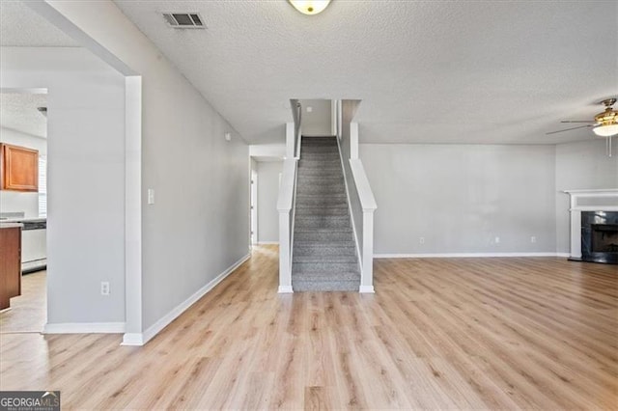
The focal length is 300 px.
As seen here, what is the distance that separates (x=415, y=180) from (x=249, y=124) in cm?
374

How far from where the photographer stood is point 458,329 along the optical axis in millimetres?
2617

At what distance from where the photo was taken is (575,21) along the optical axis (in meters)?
2.19

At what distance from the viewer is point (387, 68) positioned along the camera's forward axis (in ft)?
9.57

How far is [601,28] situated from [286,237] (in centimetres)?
346

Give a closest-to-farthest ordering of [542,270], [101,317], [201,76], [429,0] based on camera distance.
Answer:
[429,0] → [101,317] → [201,76] → [542,270]

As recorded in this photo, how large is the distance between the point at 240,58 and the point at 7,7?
165 cm

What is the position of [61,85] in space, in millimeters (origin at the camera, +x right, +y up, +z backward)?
(-2159, 1048, -2572)

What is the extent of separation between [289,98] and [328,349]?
2912 millimetres

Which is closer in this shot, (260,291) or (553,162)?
(260,291)

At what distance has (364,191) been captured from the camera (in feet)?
13.1

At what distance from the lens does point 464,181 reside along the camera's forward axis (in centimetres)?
646

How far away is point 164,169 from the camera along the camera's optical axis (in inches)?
107

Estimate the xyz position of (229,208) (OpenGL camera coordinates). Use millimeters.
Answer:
(-1316, -56, -4875)

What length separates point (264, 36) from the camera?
2352mm

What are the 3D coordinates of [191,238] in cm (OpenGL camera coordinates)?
(-132, -37, -332)

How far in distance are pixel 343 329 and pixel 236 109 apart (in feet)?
10.4

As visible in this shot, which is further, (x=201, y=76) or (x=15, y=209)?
(x=15, y=209)

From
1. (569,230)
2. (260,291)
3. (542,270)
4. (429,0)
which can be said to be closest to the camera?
(429,0)

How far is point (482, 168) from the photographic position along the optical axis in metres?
6.48

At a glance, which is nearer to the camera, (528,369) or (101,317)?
(528,369)

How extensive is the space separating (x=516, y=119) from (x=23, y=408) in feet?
20.7

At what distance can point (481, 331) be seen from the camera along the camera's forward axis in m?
2.57
